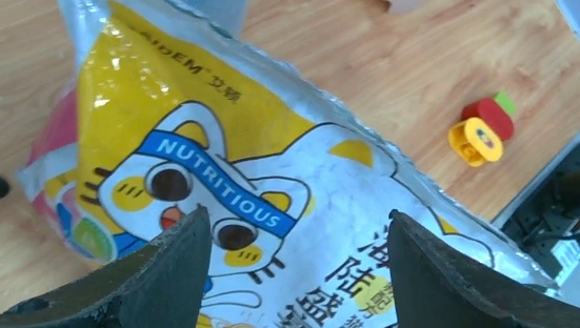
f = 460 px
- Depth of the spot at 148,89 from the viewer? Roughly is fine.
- 0.23 m
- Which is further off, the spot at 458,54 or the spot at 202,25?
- the spot at 458,54
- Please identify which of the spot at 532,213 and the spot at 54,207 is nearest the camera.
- the spot at 54,207
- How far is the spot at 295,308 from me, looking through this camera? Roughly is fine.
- 0.28 m
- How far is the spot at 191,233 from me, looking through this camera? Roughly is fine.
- 0.12 m
